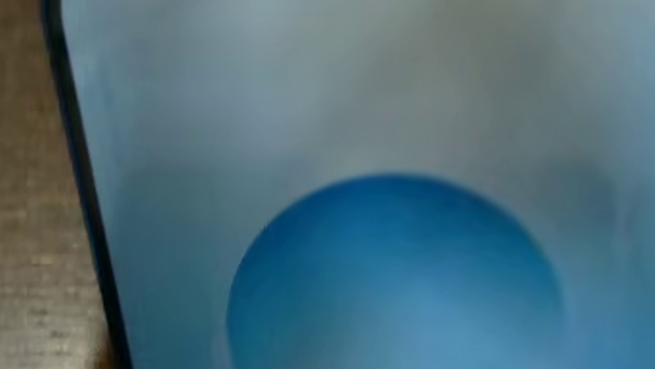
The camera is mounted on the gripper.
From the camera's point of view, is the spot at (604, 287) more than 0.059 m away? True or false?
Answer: True.
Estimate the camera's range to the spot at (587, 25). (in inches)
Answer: About 2.7 in.
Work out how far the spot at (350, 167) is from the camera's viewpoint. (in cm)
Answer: Estimated at 7.6 cm.
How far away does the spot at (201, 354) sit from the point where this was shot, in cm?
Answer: The spot at (201, 354) sits about 8.6 cm away.
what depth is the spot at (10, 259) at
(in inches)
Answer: It's about 3.7 in away.
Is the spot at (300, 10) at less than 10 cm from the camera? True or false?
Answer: True.
